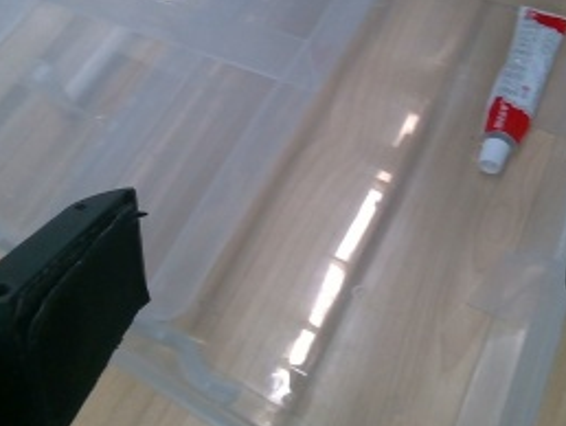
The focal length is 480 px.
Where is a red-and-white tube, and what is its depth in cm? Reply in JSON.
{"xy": [542, 27], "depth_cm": 31.4}
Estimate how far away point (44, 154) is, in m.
0.343
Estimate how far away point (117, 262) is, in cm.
8.3
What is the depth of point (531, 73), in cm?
29.6
